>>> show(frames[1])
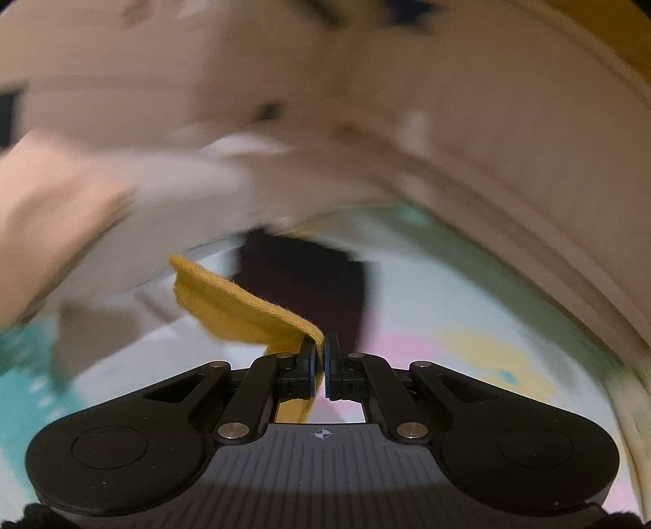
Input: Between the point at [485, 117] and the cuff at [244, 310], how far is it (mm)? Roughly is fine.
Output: 1073 millimeters
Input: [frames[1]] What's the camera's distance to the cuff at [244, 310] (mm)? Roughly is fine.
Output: 155 millimeters
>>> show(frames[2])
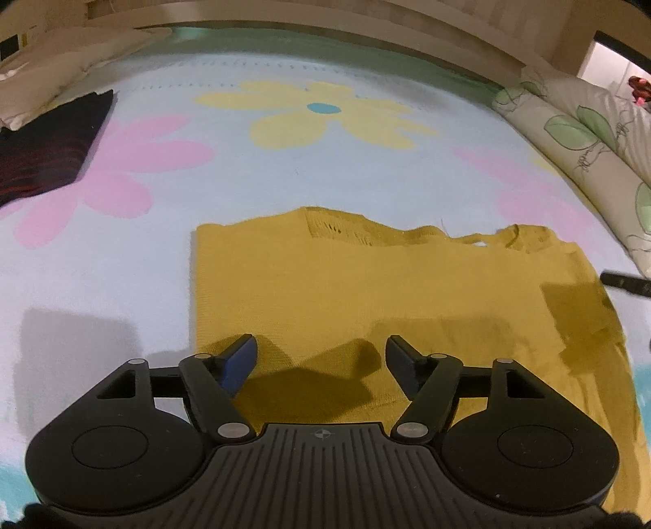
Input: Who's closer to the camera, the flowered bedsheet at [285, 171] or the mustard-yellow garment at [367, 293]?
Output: the mustard-yellow garment
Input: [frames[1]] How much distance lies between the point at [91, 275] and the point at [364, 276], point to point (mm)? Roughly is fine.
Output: 414 millimeters
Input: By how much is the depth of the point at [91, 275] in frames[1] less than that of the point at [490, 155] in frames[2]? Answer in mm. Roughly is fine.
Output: 190 millimeters
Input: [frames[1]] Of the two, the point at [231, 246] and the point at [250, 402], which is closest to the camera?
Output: the point at [250, 402]
